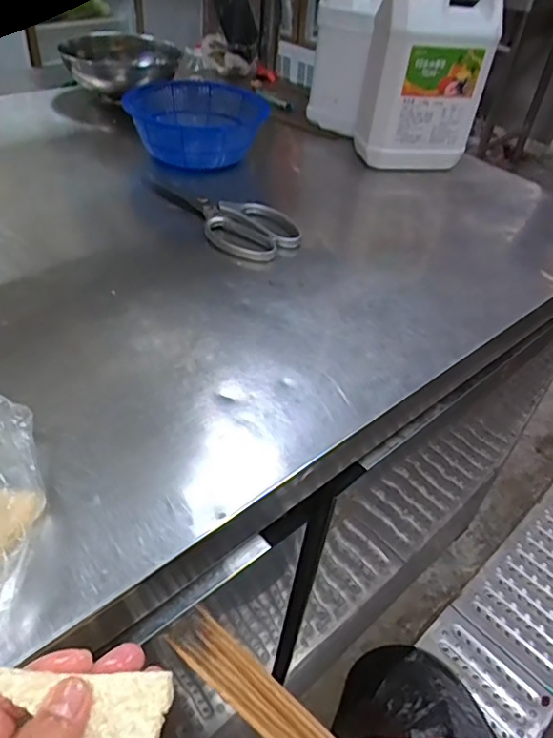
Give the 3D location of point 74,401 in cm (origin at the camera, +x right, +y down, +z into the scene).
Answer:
(-14.8, 2.4, 41.8)

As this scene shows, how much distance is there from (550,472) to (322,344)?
1.18 metres

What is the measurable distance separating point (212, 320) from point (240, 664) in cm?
29.2

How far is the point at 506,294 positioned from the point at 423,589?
0.79m

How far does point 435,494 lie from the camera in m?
0.74

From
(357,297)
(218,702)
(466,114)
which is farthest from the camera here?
(218,702)

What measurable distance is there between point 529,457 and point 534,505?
15.1 cm

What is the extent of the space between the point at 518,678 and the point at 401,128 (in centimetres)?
99.4

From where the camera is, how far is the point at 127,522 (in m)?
0.35

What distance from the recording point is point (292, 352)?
48.3 cm

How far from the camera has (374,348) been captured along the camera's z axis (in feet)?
1.61

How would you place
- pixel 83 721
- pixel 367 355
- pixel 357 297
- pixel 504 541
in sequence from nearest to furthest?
pixel 83 721 → pixel 367 355 → pixel 357 297 → pixel 504 541

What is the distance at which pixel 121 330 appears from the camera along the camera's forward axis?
1.611ft

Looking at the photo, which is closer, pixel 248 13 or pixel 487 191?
pixel 487 191

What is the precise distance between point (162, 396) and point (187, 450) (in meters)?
0.06

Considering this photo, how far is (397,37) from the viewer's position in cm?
69.9

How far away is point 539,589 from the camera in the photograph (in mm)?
1214

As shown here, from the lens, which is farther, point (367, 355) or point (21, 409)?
point (367, 355)

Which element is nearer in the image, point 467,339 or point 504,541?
point 467,339

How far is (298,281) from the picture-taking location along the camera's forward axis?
556mm

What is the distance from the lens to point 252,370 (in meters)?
0.46

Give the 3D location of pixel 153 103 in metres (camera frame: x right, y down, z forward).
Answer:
(-0.175, -0.380, 0.811)

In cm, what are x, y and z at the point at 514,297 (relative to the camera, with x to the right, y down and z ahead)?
(23.8, -7.1, 56.8)
